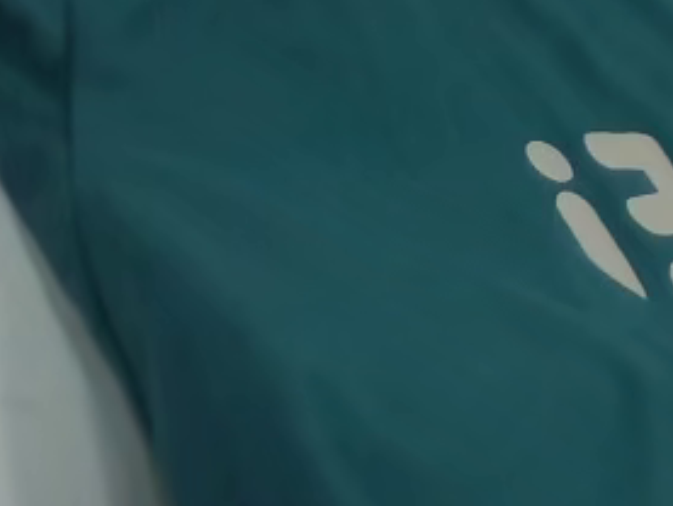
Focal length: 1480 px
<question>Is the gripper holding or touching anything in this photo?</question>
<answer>No gripper can be seen in the photo, so nothing is visibly being held or touched by one.</answer>
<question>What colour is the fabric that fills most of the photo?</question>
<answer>The fabric is a dark teal, between blue and green.</answer>
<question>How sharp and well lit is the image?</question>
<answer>The image is rather soft and blurry, with dim lighting.</answer>
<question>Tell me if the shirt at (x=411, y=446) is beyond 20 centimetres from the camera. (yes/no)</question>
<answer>Yes</answer>
